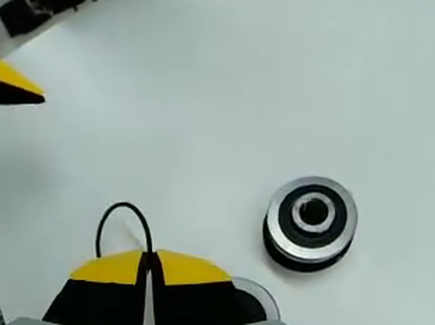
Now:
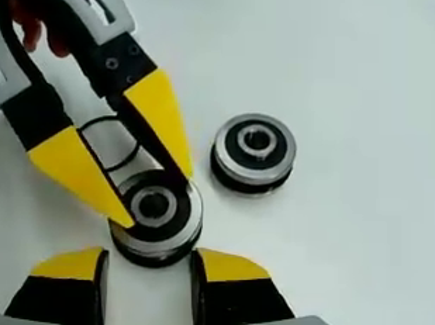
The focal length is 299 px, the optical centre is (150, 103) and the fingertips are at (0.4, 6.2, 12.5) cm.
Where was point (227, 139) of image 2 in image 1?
[281, 220]
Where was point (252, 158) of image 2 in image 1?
[314, 234]
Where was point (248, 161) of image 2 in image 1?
[310, 238]
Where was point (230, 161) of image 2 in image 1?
[291, 245]
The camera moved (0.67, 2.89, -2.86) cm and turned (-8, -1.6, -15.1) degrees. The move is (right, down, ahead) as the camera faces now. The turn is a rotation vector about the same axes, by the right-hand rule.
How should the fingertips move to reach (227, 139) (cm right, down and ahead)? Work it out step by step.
Match in image 1: (281, 220)
Lens distortion: too large to triangulate
Depth by eye ≈ 14.6 cm
Right of the camera = (x - centre x) · depth / focal length = (227 - 150) · 14.6 / 299 = 3.8 cm
Down from the camera = (y - centre y) · depth / focal length = (139 - 103) · 14.6 / 299 = 1.8 cm
Offset = (right, down, depth) - fingertips = (3.8, 1.8, 14.6) - (0.4, 6.2, 12.5) = (3.4, -4.4, 2.1) cm
Is that point where the fingertips would close? no
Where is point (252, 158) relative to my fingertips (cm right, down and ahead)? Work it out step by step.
Match in image 1: (314, 234)
Lens distortion: too large to triangulate
Depth by eye ≈ 13.4 cm
Right of the camera ≈ 4.8 cm
Down from the camera ≈ 2.6 cm
Offset = (right, down, depth) - fingertips = (4.8, 2.6, 13.4) - (0.4, 6.2, 12.5) = (4.4, -3.6, 0.9) cm
Is that point where the fingertips would close? no
